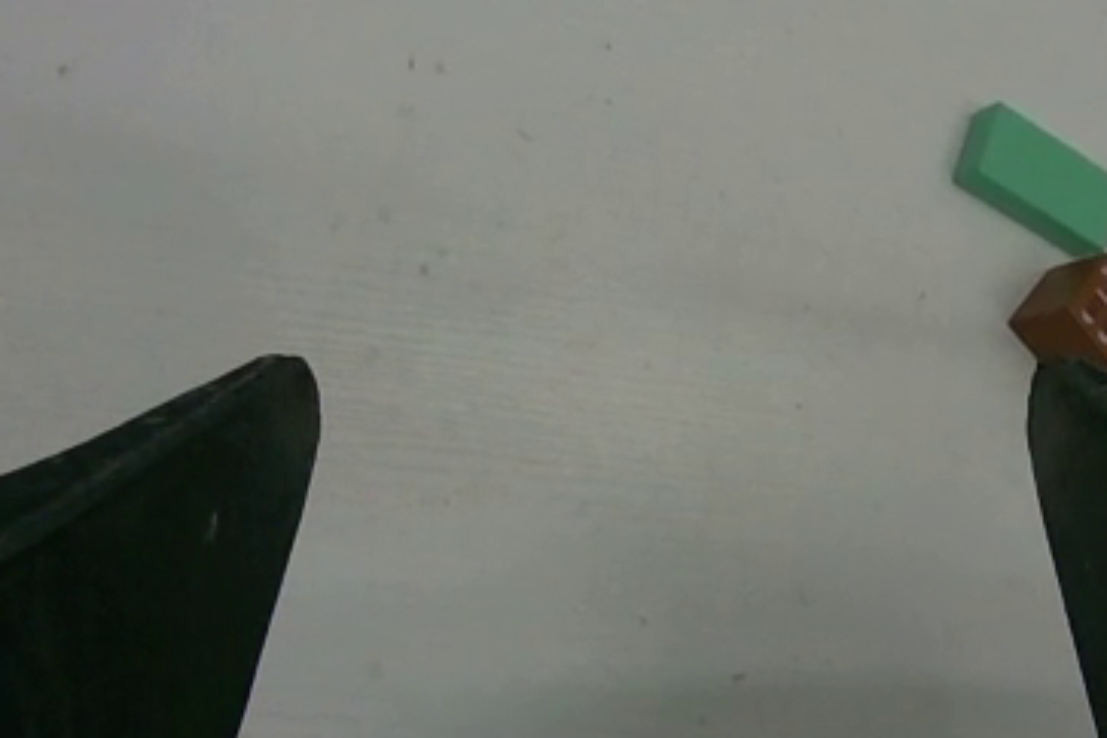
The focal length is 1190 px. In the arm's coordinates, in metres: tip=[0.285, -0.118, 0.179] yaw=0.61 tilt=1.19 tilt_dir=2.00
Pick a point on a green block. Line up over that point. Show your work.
Green block: at (1038, 175)
Going straight down, the gripper lands at: (397, 538)
Error right in the image ≈ 0.205 m
Error up in the image ≈ 0.126 m
Image right, in the arm's axes = (cos(yaw), sin(yaw)) = (cos(0.61), sin(0.61)) = (0.820, 0.573)
Image up, in the arm's axes = (-sin(yaw), cos(yaw)) = (-0.573, 0.820)
Move = error right * image right + error up * image up = 0.205 * (0.820, 0.573) + 0.126 * (-0.573, 0.820) = (0.096, 0.221) m
Goal = tip + move = (0.285, -0.118) + (0.096, 0.221) = (0.381, 0.103) m
Distance to move = sqrt(0.096^2 + 0.221^2) = 0.241 m
Already lined up (within 0.02 m)? 0.241 >= 0.02, so no
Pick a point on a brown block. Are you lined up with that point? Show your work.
Brown block: at (1090, 315)
Going straight down, the gripper lands at: (397, 538)
Error right in the image ≈ 0.212 m
Error up in the image ≈ 0.075 m
Image right, in the arm's axes = (cos(yaw), sin(yaw)) = (cos(0.61), sin(0.61)) = (0.820, 0.573)
Image up, in the arm's axes = (-sin(yaw), cos(yaw)) = (-0.573, 0.820)
Move = error right * image right + error up * image up = 0.212 * (0.820, 0.573) + 0.075 * (-0.573, 0.820) = (0.131, 0.183) m
Goal = tip + move = (0.285, -0.118) + (0.131, 0.183) = (0.416, 0.065) m
Distance to move = sqrt(0.131^2 + 0.183^2) = 0.225 m
Lined up (within 0.02 m)? 0.225 >= 0.02, so no
